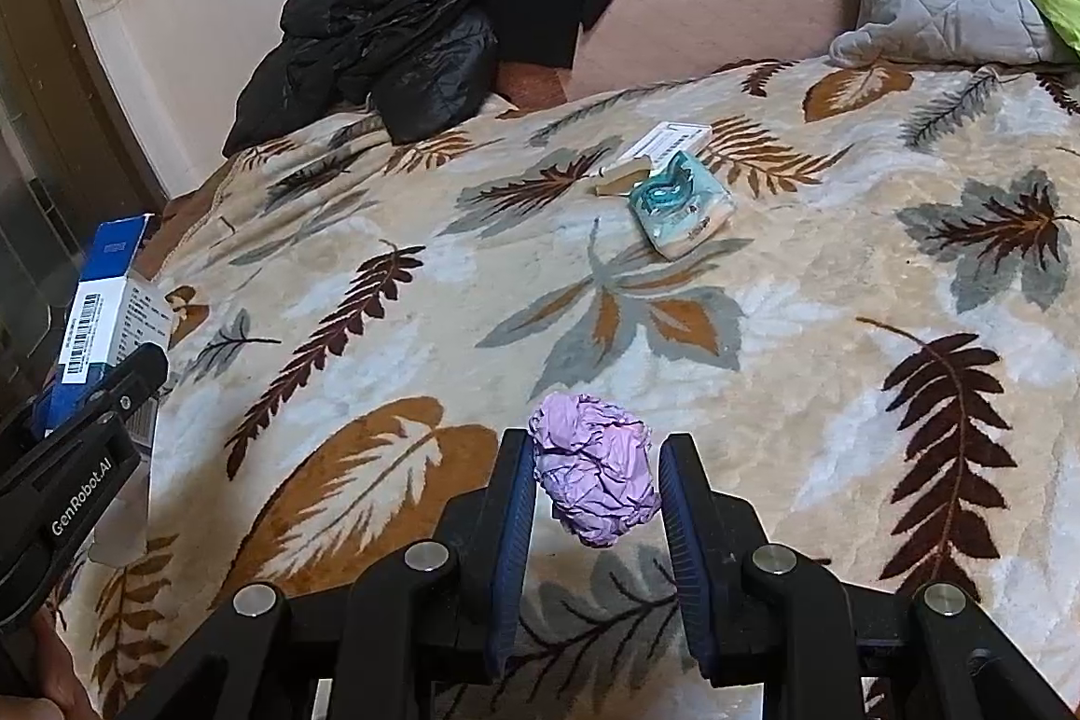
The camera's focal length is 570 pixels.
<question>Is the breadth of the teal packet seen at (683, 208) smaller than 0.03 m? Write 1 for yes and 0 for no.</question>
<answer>0</answer>
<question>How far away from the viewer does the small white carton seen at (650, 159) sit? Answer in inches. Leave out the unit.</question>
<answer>16.1</answer>
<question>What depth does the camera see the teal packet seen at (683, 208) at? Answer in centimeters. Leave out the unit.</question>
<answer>35.3</answer>
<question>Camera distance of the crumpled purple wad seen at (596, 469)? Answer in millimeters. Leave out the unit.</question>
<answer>118</answer>
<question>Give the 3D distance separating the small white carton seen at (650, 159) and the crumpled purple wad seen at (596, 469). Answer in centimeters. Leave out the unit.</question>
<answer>32.5</answer>
